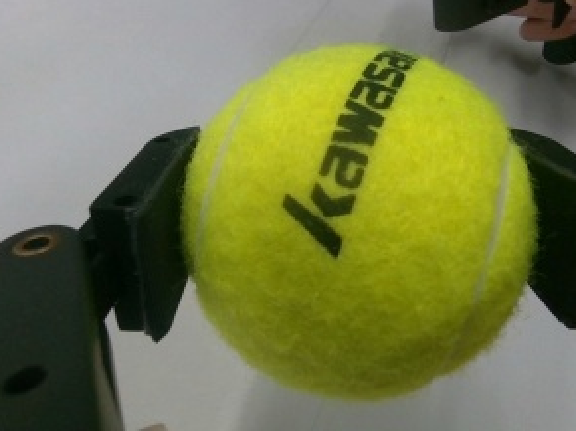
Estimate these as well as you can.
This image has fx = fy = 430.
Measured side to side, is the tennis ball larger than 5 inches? No.
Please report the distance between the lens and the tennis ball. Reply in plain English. It's roughly 2.6 inches from the lens.
